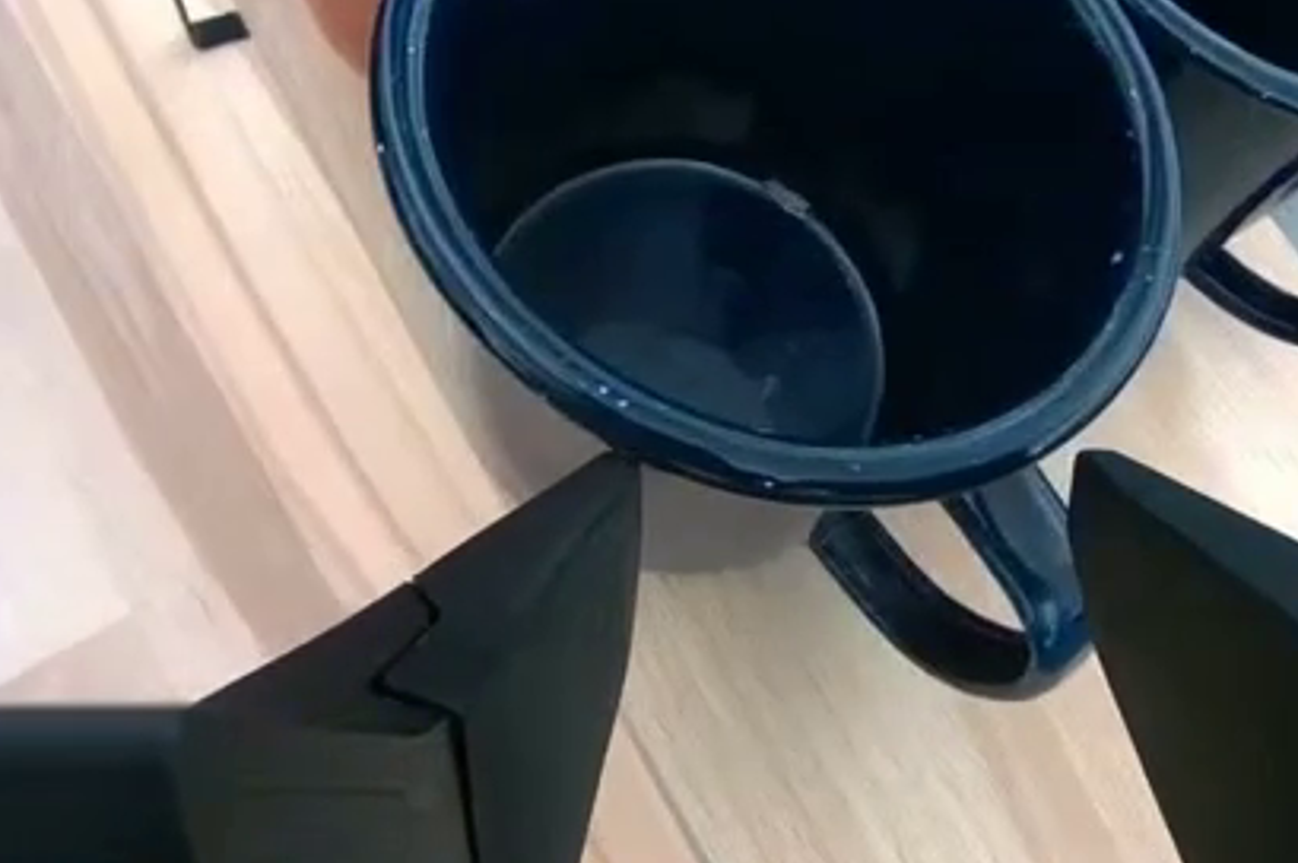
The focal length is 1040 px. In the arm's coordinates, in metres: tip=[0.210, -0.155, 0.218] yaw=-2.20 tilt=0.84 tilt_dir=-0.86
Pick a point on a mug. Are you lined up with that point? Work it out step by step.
Mug: pixel (779, 166)
Going straight down, the gripper lands at: (881, 491)
Gap right in the image ≈ 0.005 m (measured in the arm's xy plane; from this camera angle, the point appears left of the landing spot)
Gap up in the image ≈ 0.085 m
Image right, in the arm's axes = (cos(yaw), sin(yaw)) = (cos(-2.20), sin(-2.20)) = (-0.589, -0.808)
Image up, in the arm's axes = (-sin(yaw), cos(yaw)) = (0.808, -0.589)
Move = gap right * image right + gap up * image up = 0.005 * (-0.589, -0.808) + 0.085 * (0.808, -0.589) = (0.066, -0.054) m
New position = tip + move = (0.210, -0.155) + (0.066, -0.054) = (0.276, -0.209) m
Length of the move = sqrt(0.066^2 + (-0.054)^2) = 0.085 m
Lined up (within 0.02 m)? 0.085 >= 0.02, so no
